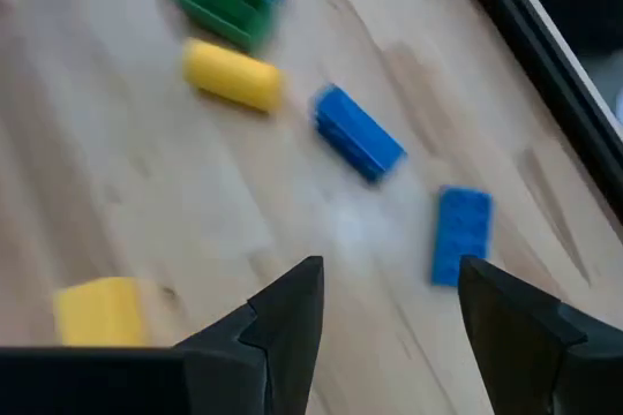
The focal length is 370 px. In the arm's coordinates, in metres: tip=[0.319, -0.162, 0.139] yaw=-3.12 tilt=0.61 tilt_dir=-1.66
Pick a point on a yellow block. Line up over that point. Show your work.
Yellow block: pixel (98, 311)
Spot straight below the gripper: (351, 290)
Error right in the image ≈ -0.143 m
Error up in the image ≈ -0.013 m
Image right, in the arm's axes = (cos(yaw), sin(yaw)) = (cos(-3.12), sin(-3.12)) = (-1.000, -0.022)
Image up, in the arm's axes = (-sin(yaw), cos(yaw)) = (0.022, -1.000)
Move = error right · image right + error up · image up = -0.143 · (-1.000, -0.022) + (-0.013) · (0.022, -1.000) = (0.143, 0.016) m
Goal = tip + move = (0.319, -0.162) + (0.143, 0.016) = (0.462, -0.146) m
Length of the move = √(0.143² + 0.016²) = 0.144 m
Lined up before moving (within 0.02 m)? 0.144 ≥ 0.02, so no
